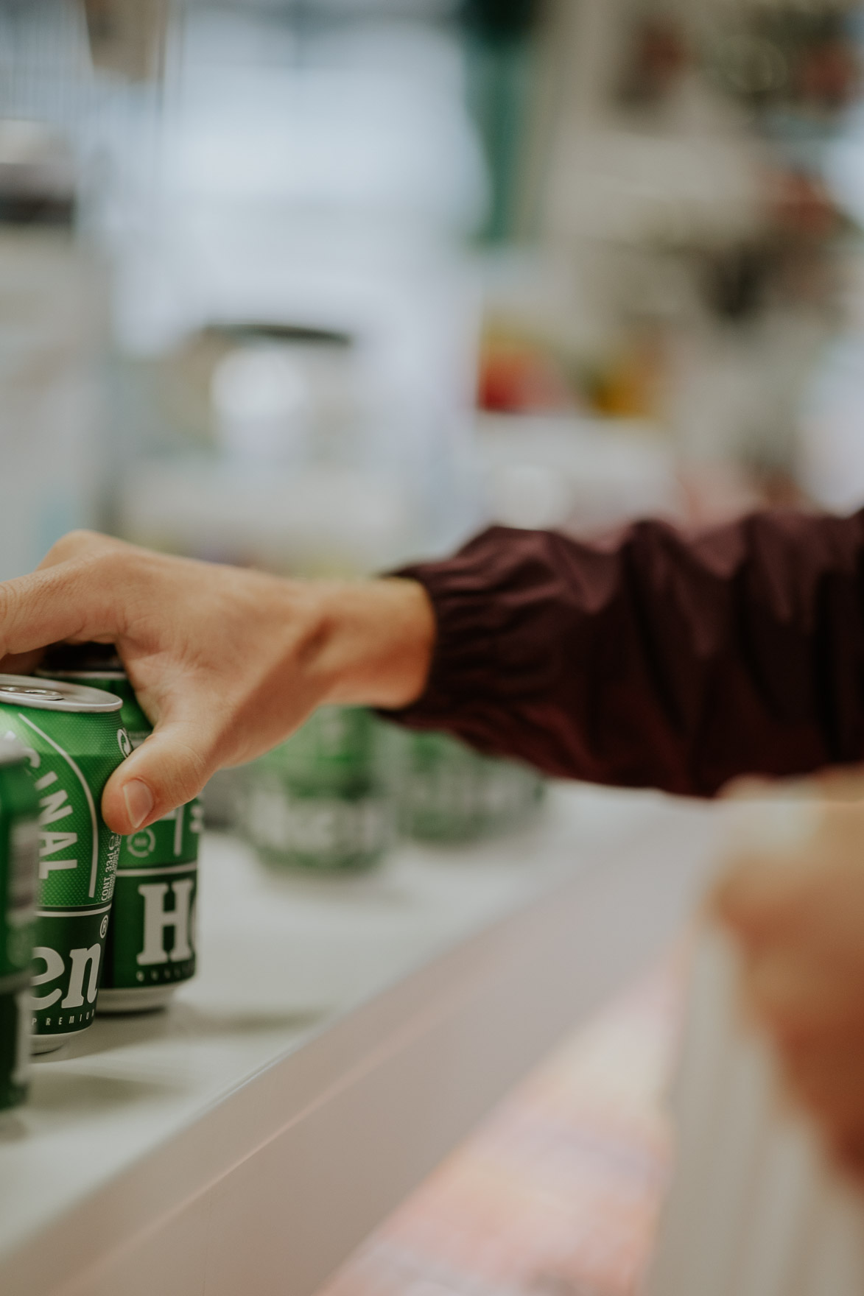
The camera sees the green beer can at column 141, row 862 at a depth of 24.1 in.
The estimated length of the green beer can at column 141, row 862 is 4.8 in.
